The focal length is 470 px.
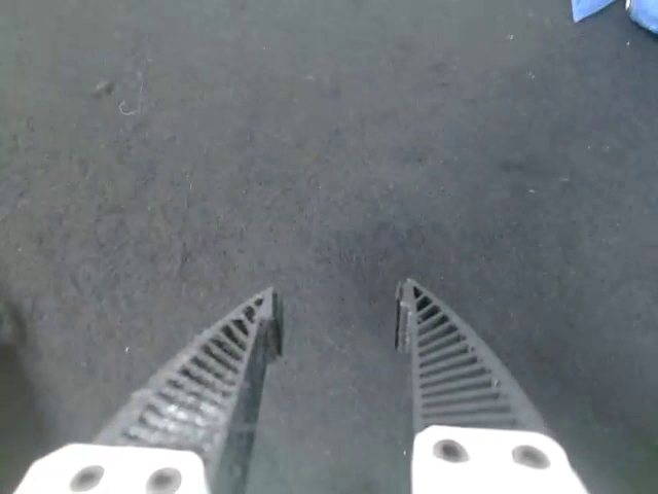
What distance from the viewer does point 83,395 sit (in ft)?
0.616

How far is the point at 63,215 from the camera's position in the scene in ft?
0.714

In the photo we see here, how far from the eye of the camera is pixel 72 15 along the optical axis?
262 millimetres

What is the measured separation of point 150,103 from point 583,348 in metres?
0.221

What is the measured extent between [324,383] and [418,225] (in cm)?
7.5

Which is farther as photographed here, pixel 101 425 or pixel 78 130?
pixel 78 130

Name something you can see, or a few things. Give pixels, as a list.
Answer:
- blue scrap (588, 5)

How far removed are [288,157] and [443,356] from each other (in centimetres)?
13.6

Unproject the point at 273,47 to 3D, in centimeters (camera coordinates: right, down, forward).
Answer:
(-2.5, -9.8, 23.9)

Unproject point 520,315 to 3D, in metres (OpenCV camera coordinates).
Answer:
(0.075, 0.028, 0.179)

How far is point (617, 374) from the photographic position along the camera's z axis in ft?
0.552

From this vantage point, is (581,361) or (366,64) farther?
(366,64)

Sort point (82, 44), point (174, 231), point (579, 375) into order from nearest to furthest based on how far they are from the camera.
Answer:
1. point (579, 375)
2. point (174, 231)
3. point (82, 44)

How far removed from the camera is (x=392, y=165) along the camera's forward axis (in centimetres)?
20.8

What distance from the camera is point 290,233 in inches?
7.96

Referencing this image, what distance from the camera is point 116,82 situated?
0.242 meters

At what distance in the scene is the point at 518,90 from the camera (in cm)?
21.3

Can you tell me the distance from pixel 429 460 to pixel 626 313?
13.8cm
